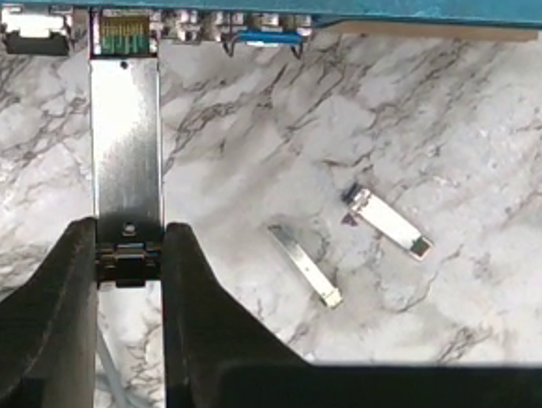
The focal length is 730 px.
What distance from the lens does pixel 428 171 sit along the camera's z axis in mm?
441

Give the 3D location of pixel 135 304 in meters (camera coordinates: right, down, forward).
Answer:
(-0.080, 0.058, 0.429)

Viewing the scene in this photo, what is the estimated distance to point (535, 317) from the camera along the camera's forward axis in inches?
18.08

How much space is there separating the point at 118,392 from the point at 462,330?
8.04 inches

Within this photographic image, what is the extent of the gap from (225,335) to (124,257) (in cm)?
6.1

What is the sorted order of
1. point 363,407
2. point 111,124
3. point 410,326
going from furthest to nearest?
point 410,326
point 111,124
point 363,407

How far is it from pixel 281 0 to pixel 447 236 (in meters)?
0.348

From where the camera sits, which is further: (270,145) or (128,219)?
(270,145)

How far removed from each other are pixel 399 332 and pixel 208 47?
0.200 metres

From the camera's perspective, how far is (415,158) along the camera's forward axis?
0.439 m

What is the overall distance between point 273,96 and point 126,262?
29.0 cm

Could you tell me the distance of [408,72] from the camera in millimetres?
433

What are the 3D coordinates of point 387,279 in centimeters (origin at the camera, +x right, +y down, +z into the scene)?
(6.7, 4.3, 44.6)

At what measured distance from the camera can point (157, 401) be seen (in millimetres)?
437

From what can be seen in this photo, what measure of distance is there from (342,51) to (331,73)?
0.047 ft

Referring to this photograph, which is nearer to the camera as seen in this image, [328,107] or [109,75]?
[109,75]

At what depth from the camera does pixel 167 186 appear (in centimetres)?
42.3

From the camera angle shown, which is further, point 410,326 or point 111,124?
point 410,326

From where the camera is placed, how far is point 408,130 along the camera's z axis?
1.433 feet

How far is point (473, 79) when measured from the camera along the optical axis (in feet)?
1.437

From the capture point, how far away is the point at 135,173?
0.144 metres

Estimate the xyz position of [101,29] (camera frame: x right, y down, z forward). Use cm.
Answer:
(-3.2, -3.3, 13.3)

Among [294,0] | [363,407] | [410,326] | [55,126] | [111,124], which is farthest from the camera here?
[410,326]
